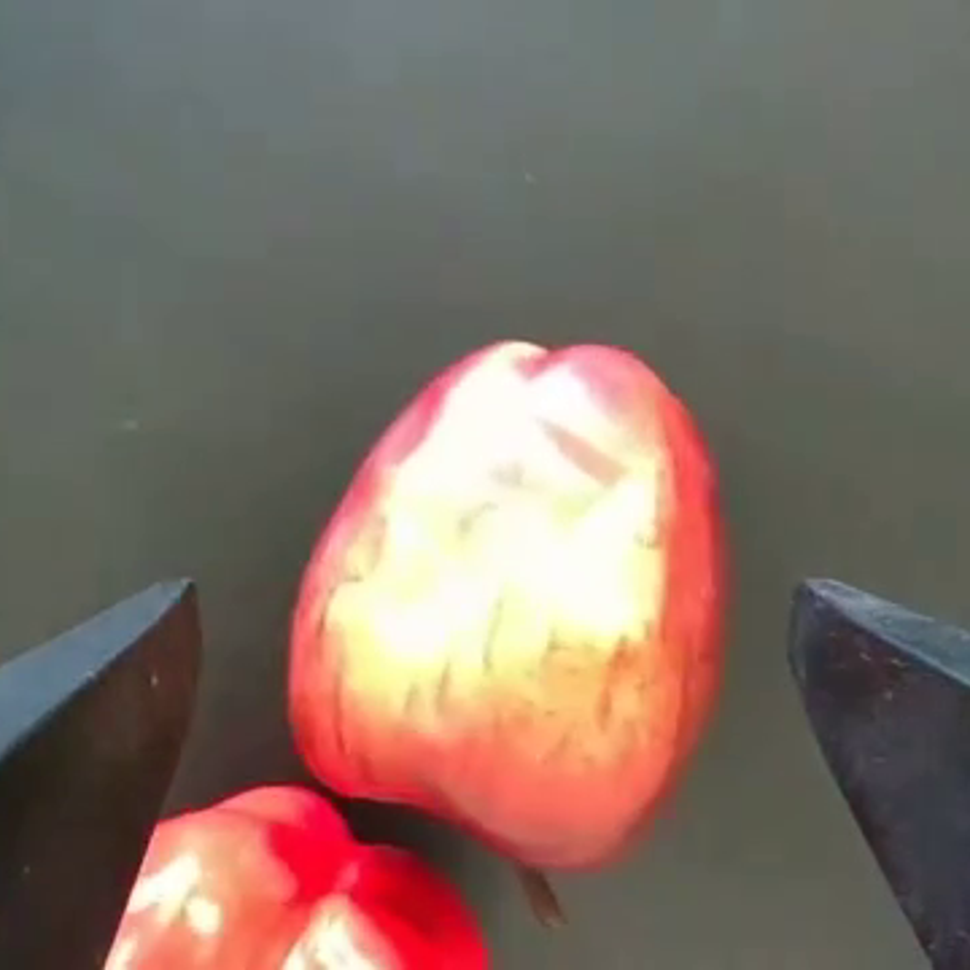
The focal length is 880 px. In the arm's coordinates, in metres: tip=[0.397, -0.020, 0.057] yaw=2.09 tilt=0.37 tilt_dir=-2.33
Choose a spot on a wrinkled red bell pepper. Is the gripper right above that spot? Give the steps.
Wrinkled red bell pepper: pixel (268, 893)
Where the gripper would land: (521, 619)
Gap right in the image ≈ -0.037 m
Gap up in the image ≈ -0.042 m
Image right, in the arm's axes = (cos(yaw), sin(yaw)) = (cos(2.09), sin(2.09)) = (-0.496, 0.868)
Image up, in the arm's axes = (-sin(yaw), cos(yaw)) = (-0.868, -0.496)
Move = gap right × image right + gap up × image up = -0.037 × (-0.496, 0.868) + (-0.042) × (-0.868, -0.496) = (0.055, -0.011) m
Target = tip + move = (0.397, -0.020) + (0.055, -0.011) = (0.452, -0.031) m
Distance to move = √(0.055² + (-0.011)²) = 0.056 m
Lined up (within 0.02 m)? 0.056 ≥ 0.02, so no
